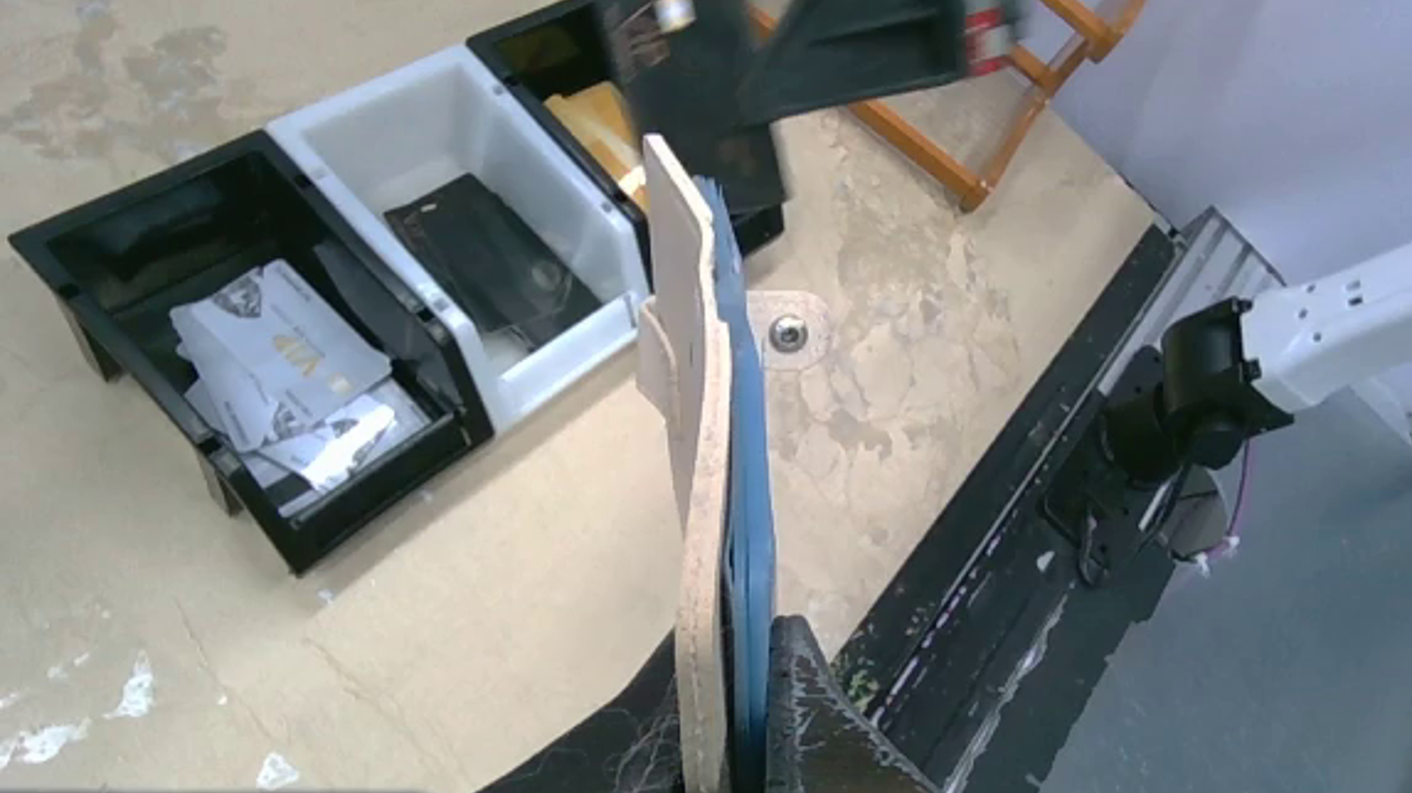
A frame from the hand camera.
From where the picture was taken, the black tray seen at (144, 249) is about 453 millimeters away.
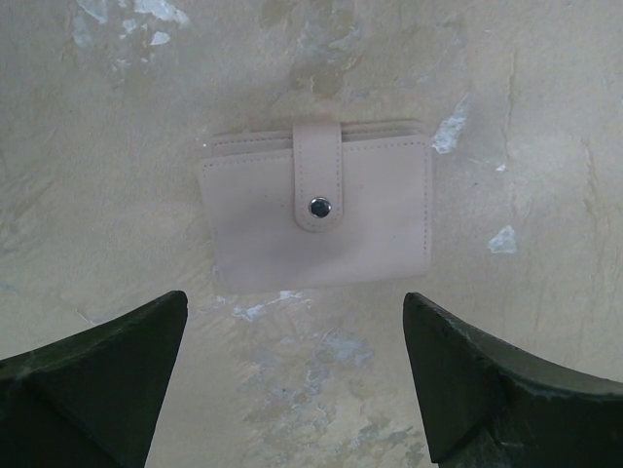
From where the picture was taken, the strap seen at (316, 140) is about 164 millimeters away.
